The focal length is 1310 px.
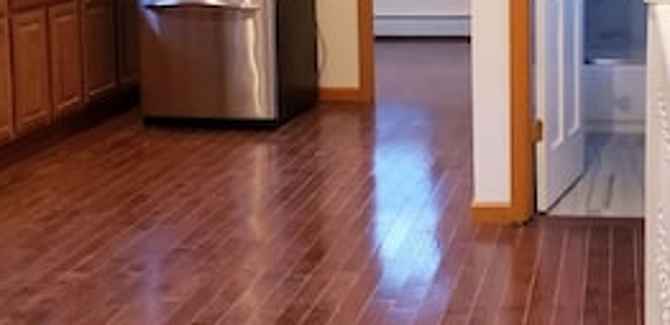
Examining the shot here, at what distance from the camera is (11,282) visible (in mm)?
4256

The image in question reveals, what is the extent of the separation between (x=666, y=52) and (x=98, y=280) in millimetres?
2478

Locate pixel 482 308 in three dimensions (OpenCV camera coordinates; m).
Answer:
(0.43, 0.42, 3.82)

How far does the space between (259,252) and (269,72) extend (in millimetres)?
2233

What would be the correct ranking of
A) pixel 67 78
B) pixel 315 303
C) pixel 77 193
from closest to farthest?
pixel 315 303 < pixel 77 193 < pixel 67 78

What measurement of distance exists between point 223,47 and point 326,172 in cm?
126

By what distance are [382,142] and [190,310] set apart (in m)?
2.48

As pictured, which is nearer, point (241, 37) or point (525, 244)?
point (525, 244)

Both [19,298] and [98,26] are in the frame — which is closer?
[19,298]

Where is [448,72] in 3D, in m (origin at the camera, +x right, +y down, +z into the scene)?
(0.73, -0.57, 8.35)

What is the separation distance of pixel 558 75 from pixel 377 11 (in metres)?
5.41

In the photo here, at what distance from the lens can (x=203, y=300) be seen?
4006 millimetres

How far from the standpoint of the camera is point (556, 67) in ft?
15.7

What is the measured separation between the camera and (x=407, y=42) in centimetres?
996

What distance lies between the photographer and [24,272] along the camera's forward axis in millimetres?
4359

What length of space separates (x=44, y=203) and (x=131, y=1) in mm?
2196

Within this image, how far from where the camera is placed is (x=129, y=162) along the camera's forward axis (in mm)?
5989

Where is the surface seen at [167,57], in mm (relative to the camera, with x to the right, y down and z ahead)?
(-837, -532, 6701)

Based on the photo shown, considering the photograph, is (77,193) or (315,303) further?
(77,193)

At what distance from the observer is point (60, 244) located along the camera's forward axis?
15.4 ft

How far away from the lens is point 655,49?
2822mm

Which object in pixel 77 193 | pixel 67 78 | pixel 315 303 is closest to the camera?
pixel 315 303

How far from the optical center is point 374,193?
5.25 m
